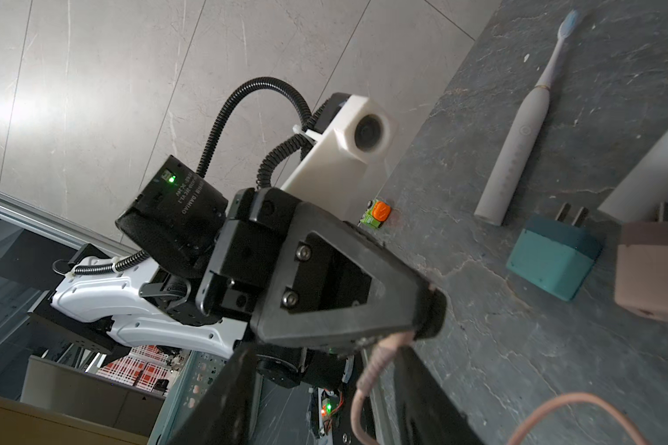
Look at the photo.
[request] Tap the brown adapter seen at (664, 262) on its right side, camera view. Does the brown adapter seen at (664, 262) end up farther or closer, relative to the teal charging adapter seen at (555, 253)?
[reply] closer
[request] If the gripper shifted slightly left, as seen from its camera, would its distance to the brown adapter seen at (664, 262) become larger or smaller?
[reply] larger
